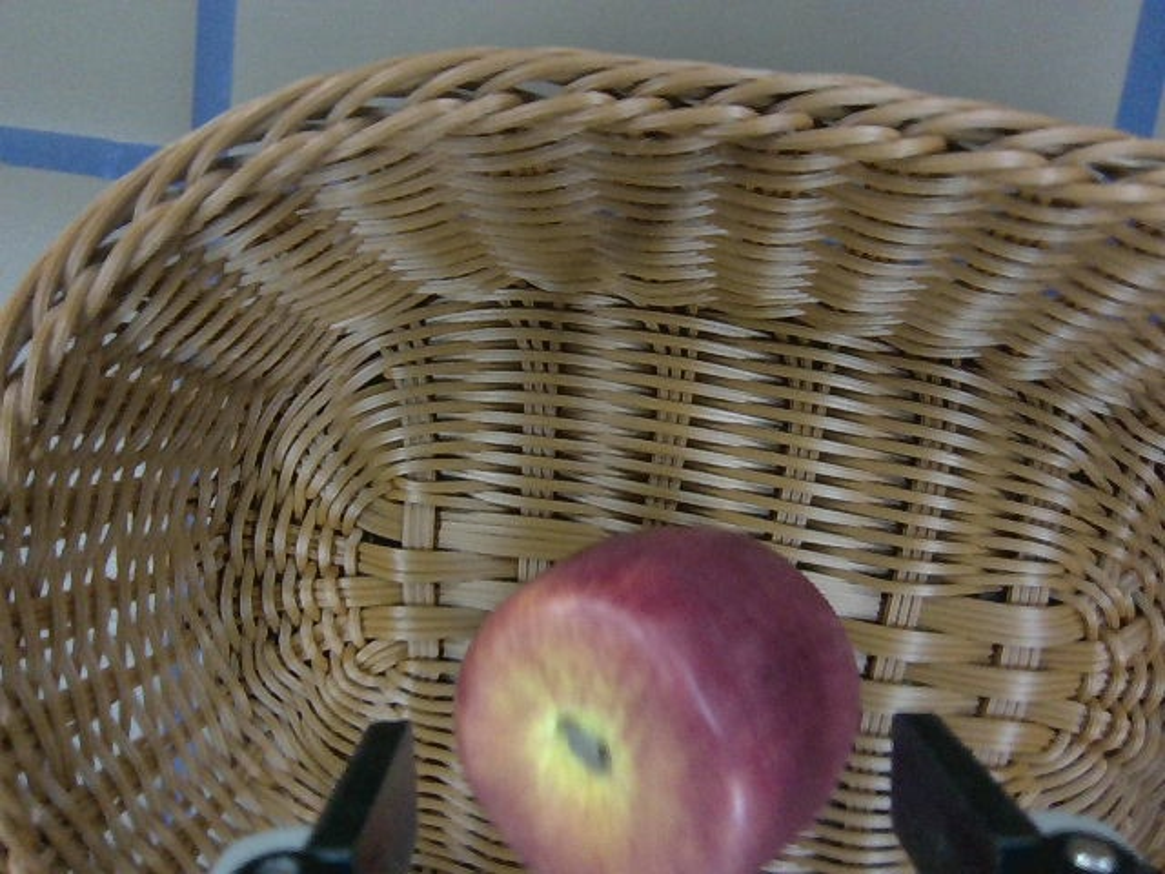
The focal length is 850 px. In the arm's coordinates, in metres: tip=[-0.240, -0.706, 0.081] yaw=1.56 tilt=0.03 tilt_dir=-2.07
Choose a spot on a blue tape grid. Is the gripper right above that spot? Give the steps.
Blue tape grid: at (42, 150)
Spot straight below the gripper: (648, 741)
Offset right in the picture ~ -0.154 m
Offset up in the picture ~ 0.130 m
Picture right, in the arm's axes = (cos(yaw), sin(yaw)) = (cos(1.56), sin(1.56)) = (0.011, 1.000)
Picture up, in the arm's axes = (-sin(yaw), cos(yaw)) = (-1.000, 0.011)
Move = offset right * picture right + offset up * picture up = -0.154 * (0.011, 1.000) + 0.130 * (-1.000, 0.011) = (-0.132, -0.153) m
Goal = tip + move = (-0.240, -0.706) + (-0.132, -0.153) = (-0.372, -0.859) m
Length of the move = sqrt((-0.132)**2 + (-0.153)**2) = 0.202 m
Lined up (within 0.02 m)? 0.202 >= 0.02, so no
